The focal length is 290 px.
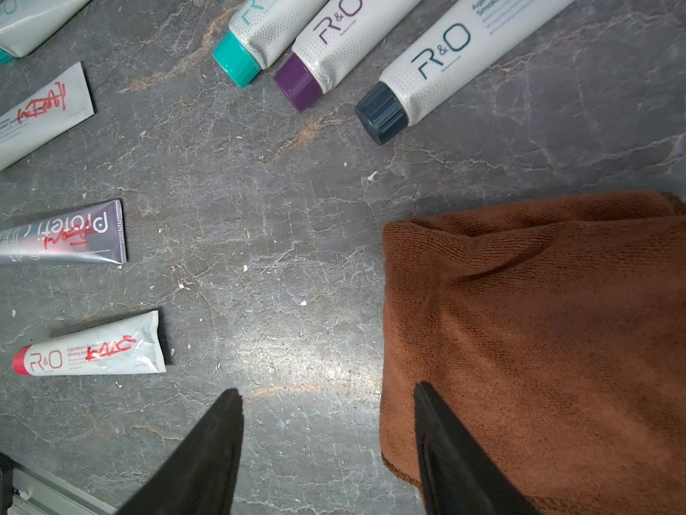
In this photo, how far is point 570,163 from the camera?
164 mm

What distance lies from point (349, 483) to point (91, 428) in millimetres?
260

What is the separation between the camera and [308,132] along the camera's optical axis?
0.20m

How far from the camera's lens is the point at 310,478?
8.42 inches

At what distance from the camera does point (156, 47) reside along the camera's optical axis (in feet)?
0.75

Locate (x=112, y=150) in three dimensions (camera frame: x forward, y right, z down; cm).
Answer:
(24.7, -21.0, -9.1)

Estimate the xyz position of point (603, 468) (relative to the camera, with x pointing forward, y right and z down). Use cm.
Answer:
(14.9, 12.4, 9.4)

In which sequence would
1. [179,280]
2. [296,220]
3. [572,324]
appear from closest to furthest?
[572,324], [296,220], [179,280]

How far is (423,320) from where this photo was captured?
6.49 inches

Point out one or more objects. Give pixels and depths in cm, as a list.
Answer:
- brown cloth (566, 334): 14.8 cm

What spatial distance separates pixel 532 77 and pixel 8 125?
0.43m

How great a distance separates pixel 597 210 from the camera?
15.2cm

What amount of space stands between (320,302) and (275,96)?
0.468 ft

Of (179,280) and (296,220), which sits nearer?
(296,220)

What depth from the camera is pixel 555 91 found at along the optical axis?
0.16 m

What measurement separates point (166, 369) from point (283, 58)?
253 mm

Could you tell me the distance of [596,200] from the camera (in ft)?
0.50

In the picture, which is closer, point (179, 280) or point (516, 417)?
point (516, 417)
